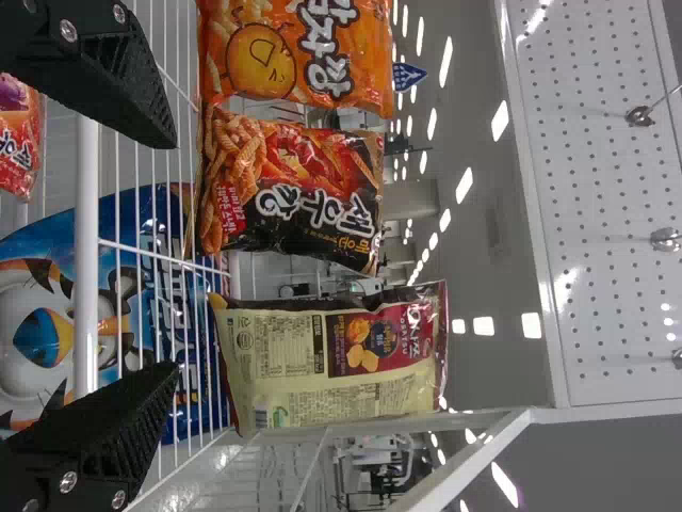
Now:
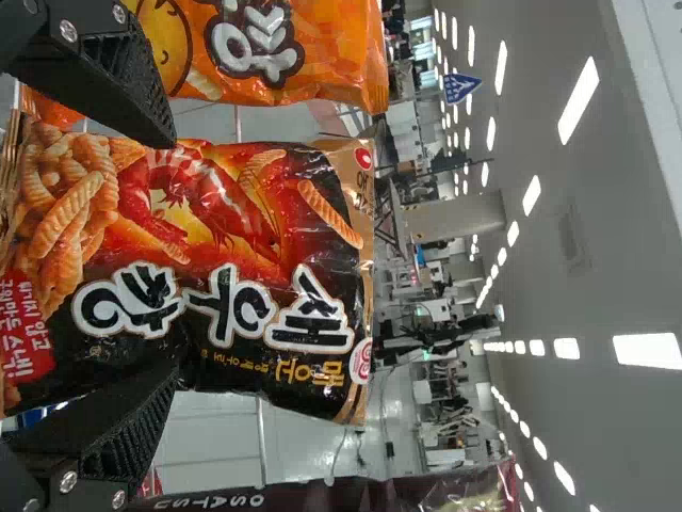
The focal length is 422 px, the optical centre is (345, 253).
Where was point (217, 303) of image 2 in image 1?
[317, 206]
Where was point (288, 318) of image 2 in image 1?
[347, 216]
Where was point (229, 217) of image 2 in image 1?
[318, 166]
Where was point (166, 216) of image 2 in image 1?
[287, 162]
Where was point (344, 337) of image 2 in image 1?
[370, 229]
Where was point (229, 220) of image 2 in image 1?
[318, 167]
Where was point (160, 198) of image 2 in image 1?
[284, 154]
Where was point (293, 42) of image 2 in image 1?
[349, 77]
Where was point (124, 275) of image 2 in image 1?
[277, 188]
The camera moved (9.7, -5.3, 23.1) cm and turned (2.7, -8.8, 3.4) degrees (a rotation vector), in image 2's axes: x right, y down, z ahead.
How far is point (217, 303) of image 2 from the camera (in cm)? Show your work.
Same point in image 1: (317, 206)
Lens distortion: small
With the camera's turn undone = (317, 206) rotated by (-2.7, 8.8, -3.4) degrees = (380, 226)
Shift in x = 380 - 217 = 163 px
Pixels from centre = 380 - 345 = 35 px
Depth = (focal length * move right - pixels from centre * move ahead) / shift = (422 * 9.7 - 35 * 23.1) / 163 = (4093.4 - 808.5) / 163 = 3284.9 / 163 = 20.2 cm
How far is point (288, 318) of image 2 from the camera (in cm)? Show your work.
Same point in image 1: (347, 216)
Lens distortion: small
With the camera's turn undone = (347, 216) rotated by (-2.7, 8.8, -3.4) degrees = (411, 234)
Shift in x = 411 - 288 = 123 px
Pixels from centre = 411 - 345 = 66 px
Depth = (focal length * move right - pixels from centre * move ahead) / shift = (422 * 9.7 - 66 * 23.1) / 123 = (4093.4 - 1524.6) / 123 = 2568.8 / 123 = 20.9 cm
